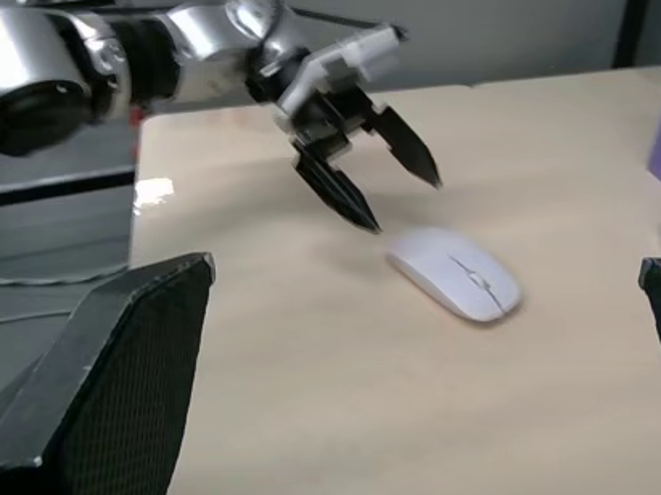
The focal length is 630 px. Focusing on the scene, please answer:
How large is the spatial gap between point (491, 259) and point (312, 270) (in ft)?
0.430

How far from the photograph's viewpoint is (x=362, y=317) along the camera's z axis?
0.419 m

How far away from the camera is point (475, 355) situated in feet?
1.285

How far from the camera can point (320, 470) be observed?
327 mm

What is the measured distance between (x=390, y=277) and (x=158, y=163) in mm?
261

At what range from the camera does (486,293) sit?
431mm

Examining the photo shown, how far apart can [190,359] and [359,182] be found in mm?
459

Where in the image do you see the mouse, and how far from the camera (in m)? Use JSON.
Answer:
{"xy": [455, 274], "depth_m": 0.445}

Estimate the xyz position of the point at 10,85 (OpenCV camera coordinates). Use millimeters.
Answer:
(-172, -87, 346)

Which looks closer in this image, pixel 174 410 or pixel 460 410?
pixel 174 410

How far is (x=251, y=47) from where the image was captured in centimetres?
44.9

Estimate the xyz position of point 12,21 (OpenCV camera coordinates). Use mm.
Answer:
(-179, -127, 358)

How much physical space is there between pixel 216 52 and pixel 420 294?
0.719 ft

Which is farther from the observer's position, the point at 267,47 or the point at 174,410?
the point at 267,47

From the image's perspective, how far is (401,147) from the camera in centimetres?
47.2

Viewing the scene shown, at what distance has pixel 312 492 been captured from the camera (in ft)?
1.042

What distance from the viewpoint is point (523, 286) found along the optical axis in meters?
0.442
